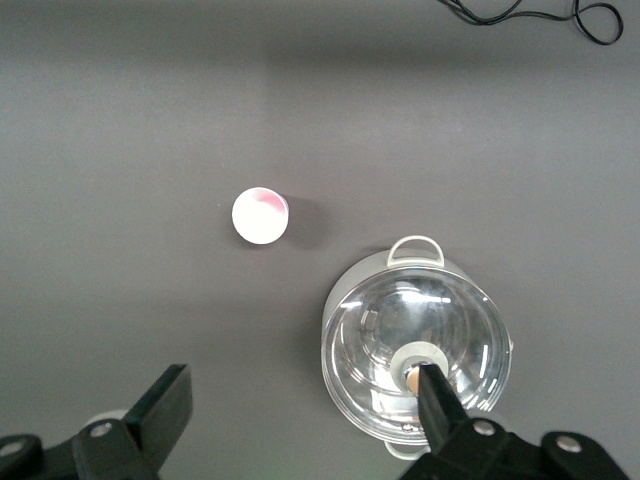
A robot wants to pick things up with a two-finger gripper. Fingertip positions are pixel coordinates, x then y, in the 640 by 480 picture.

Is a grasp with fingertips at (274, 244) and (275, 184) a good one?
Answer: Yes

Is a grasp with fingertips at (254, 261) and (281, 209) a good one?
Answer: No

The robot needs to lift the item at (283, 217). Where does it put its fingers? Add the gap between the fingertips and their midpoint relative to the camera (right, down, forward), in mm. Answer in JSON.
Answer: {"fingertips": [[252, 185], [275, 243]], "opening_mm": 90, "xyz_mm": [-86, -40, 571]}

